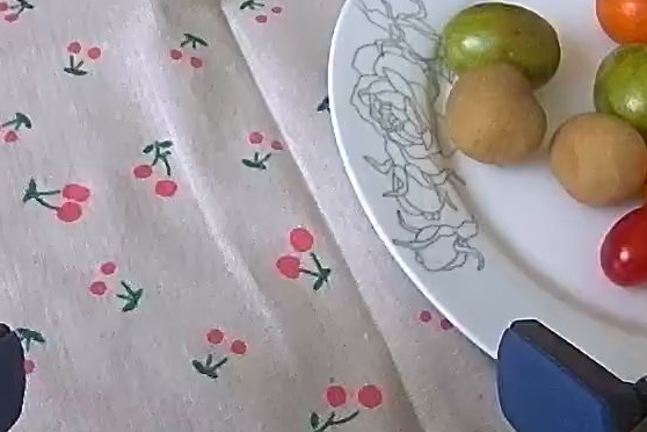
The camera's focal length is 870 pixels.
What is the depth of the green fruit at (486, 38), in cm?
26.5
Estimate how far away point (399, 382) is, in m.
0.206
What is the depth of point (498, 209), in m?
0.235
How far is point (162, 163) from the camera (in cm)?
24.1
